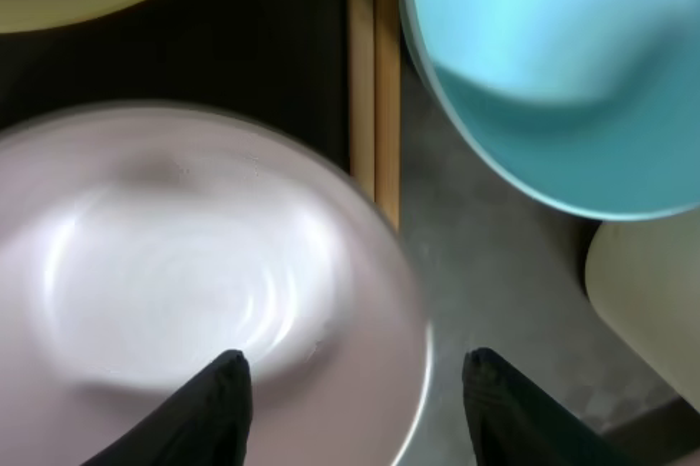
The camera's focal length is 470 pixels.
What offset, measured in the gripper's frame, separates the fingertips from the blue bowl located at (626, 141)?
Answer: Right by 7.8 cm, up by 3.2 cm, forward by 5.6 cm.
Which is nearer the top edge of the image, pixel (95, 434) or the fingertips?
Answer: The fingertips.
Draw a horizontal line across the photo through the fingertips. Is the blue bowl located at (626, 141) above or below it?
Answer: Above.
